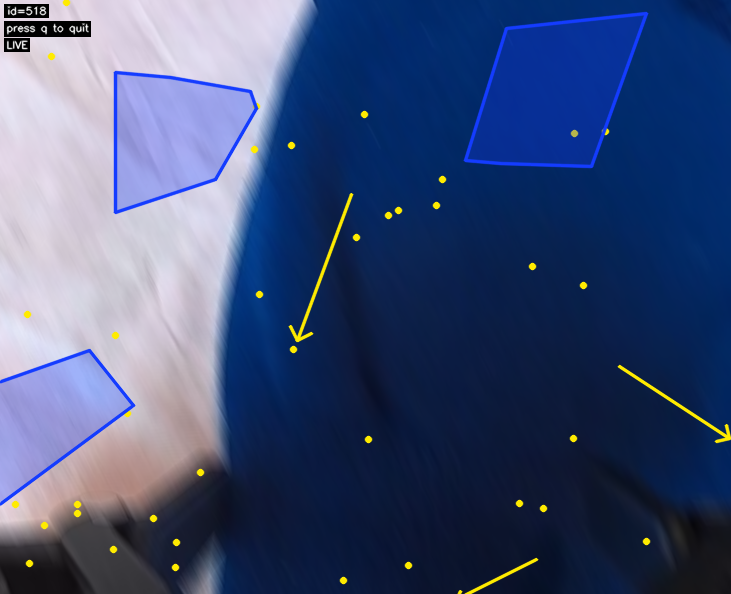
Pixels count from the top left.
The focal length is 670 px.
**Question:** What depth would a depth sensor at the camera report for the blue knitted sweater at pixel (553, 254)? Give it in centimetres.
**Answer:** roughly 21.3 cm

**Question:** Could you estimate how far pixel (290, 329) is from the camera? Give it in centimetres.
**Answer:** roughly 16.9 cm

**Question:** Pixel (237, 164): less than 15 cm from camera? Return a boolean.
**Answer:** false

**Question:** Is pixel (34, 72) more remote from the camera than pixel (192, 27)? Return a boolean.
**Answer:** false

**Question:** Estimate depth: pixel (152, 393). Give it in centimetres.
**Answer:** roughly 15.5 cm

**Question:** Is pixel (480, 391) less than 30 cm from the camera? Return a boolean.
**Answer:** true

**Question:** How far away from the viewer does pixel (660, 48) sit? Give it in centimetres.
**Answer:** roughly 31.8 cm

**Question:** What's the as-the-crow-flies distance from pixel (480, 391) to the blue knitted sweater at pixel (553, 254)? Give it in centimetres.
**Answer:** roughly 5.9 cm

